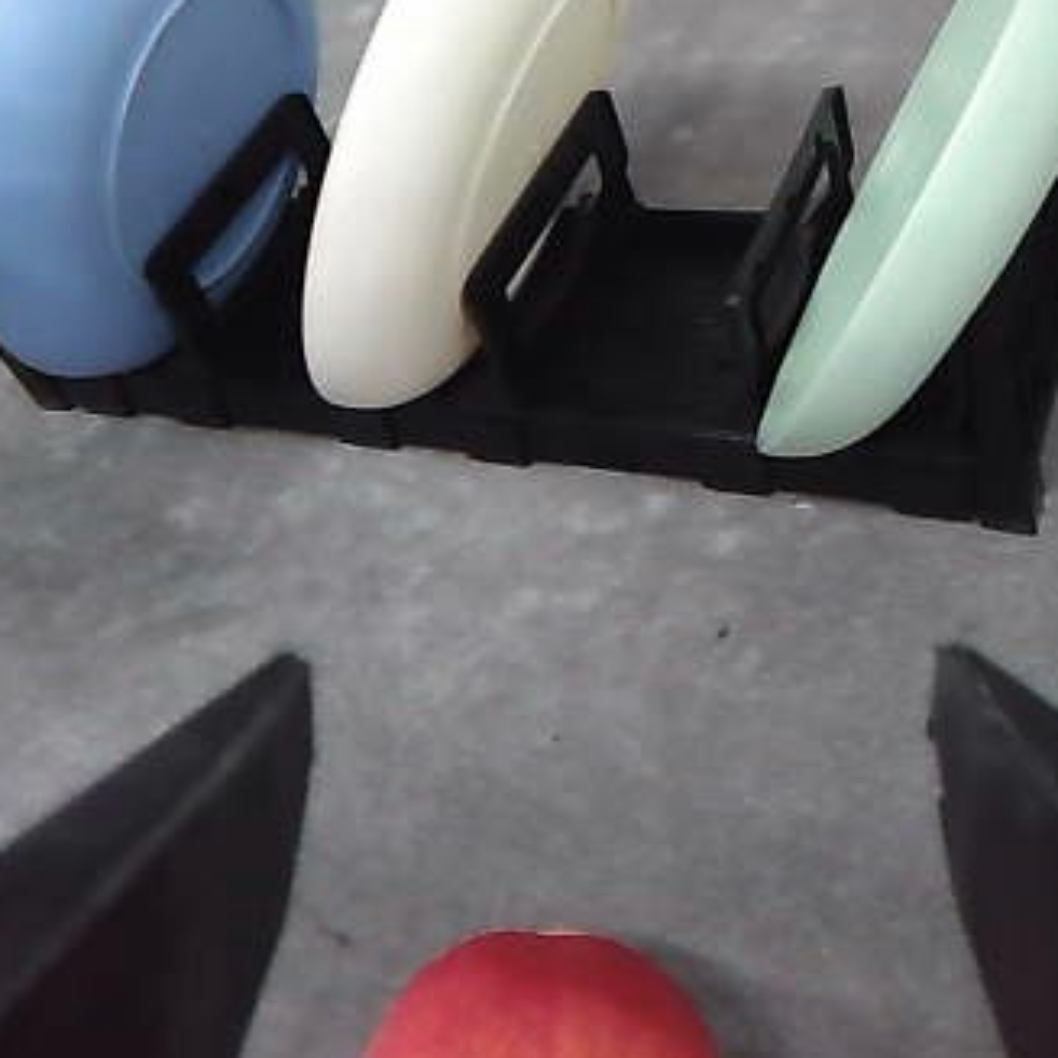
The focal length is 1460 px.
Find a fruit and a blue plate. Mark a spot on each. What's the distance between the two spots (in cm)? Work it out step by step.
Fruit: pixel (529, 1030), depth ≈ 28.7 cm
Blue plate: pixel (147, 27), depth ≈ 47.4 cm
Offset in the image plane ≈ 27.3 cm
Depth offset = 47.4 - 28.7 = 18.7 cm
Total distance = √(offset in the image plane² + depth offset²) = √(27.3² + 18.7²) = 33.1 cm
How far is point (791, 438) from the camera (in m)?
0.37
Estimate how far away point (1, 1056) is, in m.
0.07
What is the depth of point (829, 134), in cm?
46.5
